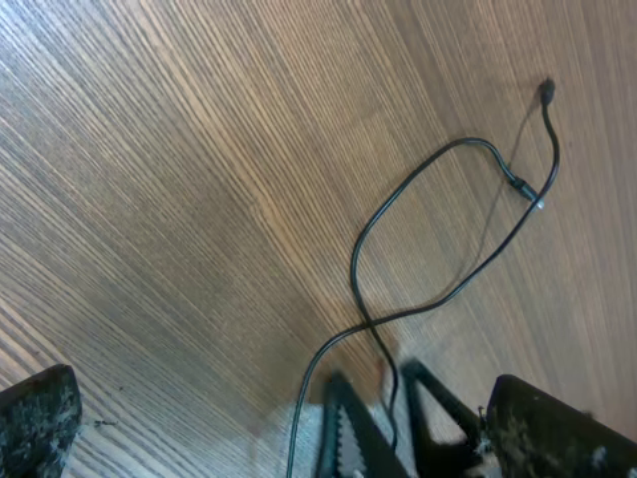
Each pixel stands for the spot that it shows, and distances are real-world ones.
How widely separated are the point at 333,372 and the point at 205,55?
217mm

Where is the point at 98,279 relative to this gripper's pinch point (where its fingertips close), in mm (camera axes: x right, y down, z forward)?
(-103, -14, 113)

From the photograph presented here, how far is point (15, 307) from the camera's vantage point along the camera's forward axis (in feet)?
0.634

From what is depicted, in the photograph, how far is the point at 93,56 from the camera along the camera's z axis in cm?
18.1

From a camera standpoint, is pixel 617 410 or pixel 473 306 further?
pixel 617 410

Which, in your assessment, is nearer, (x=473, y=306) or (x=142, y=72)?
(x=142, y=72)

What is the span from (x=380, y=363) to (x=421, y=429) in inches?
2.14

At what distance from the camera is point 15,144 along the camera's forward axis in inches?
6.91

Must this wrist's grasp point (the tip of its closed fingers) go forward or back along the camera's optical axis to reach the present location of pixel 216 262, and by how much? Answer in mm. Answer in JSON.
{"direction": "forward", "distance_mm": 142}

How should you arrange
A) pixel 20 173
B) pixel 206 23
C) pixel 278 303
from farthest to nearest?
pixel 278 303
pixel 206 23
pixel 20 173

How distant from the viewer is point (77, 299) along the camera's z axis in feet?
0.676

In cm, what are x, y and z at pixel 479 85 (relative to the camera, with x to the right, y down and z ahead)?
(10.6, -10.2, 29.2)

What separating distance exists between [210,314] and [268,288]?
0.037m

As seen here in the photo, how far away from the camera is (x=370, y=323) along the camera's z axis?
1.004ft

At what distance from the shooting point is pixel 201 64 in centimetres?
20.4

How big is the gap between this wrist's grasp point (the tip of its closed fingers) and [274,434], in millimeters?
224

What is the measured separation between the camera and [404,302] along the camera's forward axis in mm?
316

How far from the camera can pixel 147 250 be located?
21.6cm

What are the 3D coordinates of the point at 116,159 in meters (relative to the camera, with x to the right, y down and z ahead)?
(-0.096, -0.037, 0.197)

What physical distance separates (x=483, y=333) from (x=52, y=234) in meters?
0.330

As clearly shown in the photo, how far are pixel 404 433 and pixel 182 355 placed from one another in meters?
0.213

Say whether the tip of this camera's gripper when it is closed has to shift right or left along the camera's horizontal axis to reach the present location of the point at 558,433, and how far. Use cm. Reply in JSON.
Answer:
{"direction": "right", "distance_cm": 4.8}

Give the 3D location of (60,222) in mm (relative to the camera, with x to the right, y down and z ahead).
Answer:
(-121, -8, 193)

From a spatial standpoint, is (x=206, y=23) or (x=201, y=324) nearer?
(x=206, y=23)

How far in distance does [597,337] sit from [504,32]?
1.140 ft

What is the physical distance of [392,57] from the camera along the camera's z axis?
0.253 metres

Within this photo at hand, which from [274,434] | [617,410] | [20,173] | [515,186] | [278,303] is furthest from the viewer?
[617,410]
